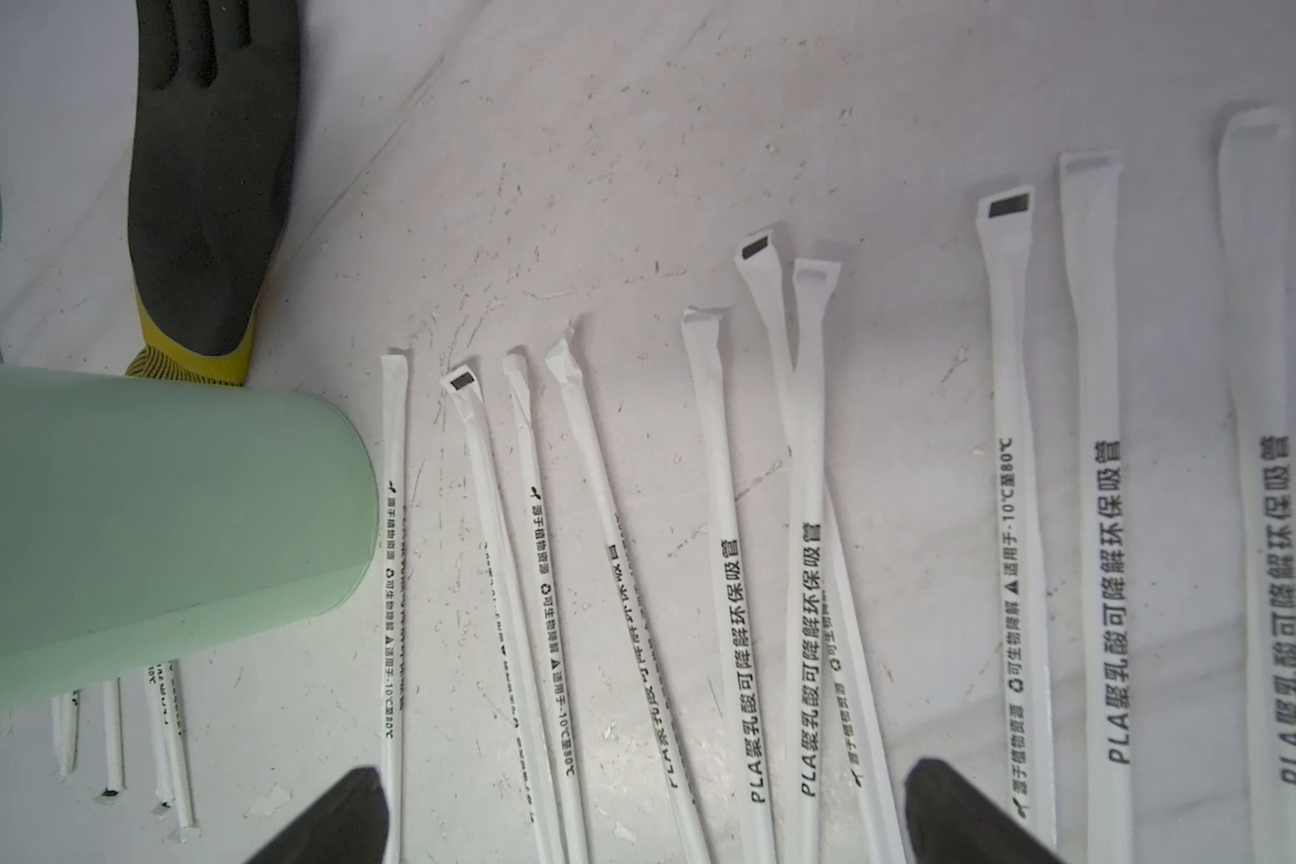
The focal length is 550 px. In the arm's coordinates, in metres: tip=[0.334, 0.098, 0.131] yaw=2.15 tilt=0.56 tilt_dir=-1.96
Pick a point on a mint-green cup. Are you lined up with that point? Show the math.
Mint-green cup: pixel (101, 523)
Spot straight below the gripper: (747, 630)
Gap right in the image ≈ -0.175 m
Gap up in the image ≈ 0.037 m
Image right, in the arm's axes = (cos(yaw), sin(yaw)) = (cos(2.15), sin(2.15)) = (-0.547, 0.837)
Image up, in the arm's axes = (-sin(yaw), cos(yaw)) = (-0.837, -0.547)
Move = gap right × image right + gap up × image up = -0.175 × (-0.547, 0.837) + 0.037 × (-0.837, -0.547) = (0.065, -0.167) m
Target = tip + move = (0.334, 0.098) + (0.065, -0.167) = (0.399, -0.069) m
Length of the move = √(0.065² + (-0.167)²) = 0.179 m
Lined up (within 0.02 m)? 0.179 ≥ 0.02, so no
